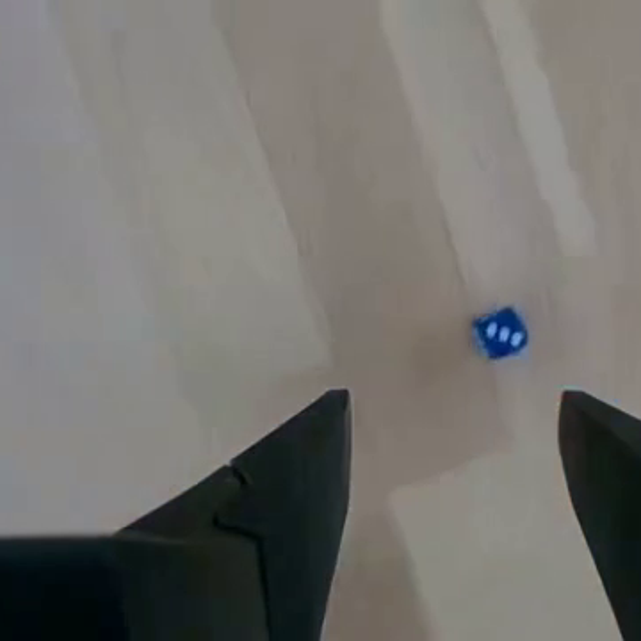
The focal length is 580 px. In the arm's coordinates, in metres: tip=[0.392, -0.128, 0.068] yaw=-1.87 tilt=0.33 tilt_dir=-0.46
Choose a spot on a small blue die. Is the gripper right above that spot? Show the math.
Small blue die: at (501, 328)
Where the gripper would land: (427, 367)
Error right in the image ≈ 0.023 m
Error up in the image ≈ 0.013 m
Image right, in the arm's axes = (cos(yaw), sin(yaw)) = (cos(-1.87), sin(-1.87)) = (-0.295, -0.956)
Image up, in the arm's axes = (-sin(yaw), cos(yaw)) = (0.956, -0.295)
Move = error right × image right + error up × image up = 0.023 × (-0.295, -0.956) + 0.013 × (0.956, -0.295) = (0.006, -0.026) m
Target = tip + move = (0.392, -0.128) + (0.006, -0.026) = (0.398, -0.154) m
Distance to move = √(0.006² + (-0.026)²) = 0.027 m
Lined up (within 0.02 m)? 0.027 ≥ 0.02, so no
